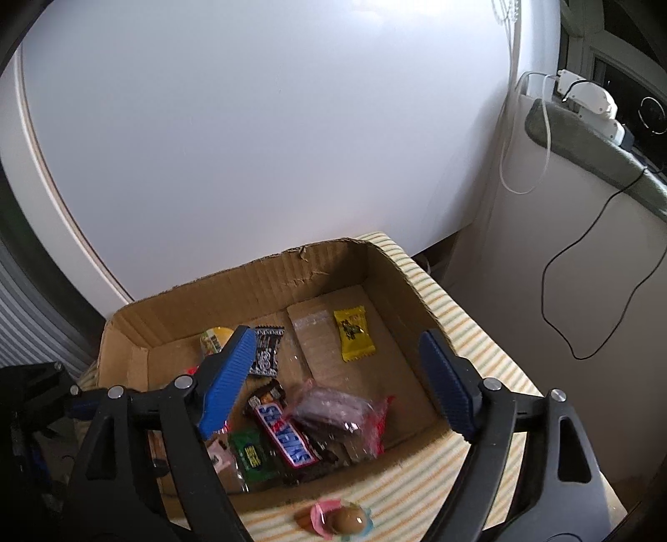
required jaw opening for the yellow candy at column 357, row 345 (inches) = 0.9
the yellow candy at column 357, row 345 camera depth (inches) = 8.1
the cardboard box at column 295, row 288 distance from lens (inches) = 9.1
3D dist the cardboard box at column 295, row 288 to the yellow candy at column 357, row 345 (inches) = 3.0
